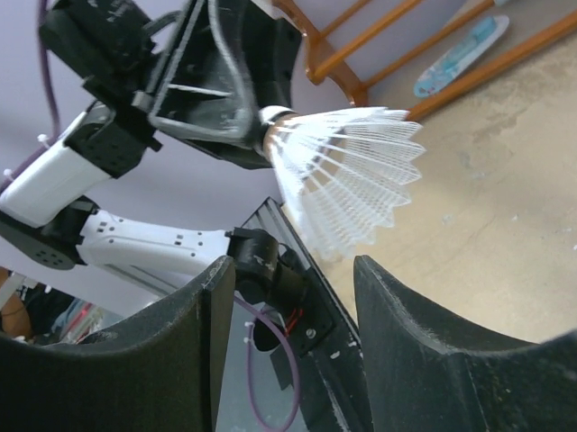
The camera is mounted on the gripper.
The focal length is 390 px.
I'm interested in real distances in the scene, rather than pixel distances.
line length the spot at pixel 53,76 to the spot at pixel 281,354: 56 cm
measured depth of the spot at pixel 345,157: 16 cm
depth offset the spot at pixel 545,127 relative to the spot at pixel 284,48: 21 cm
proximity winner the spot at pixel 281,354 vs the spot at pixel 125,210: the spot at pixel 281,354
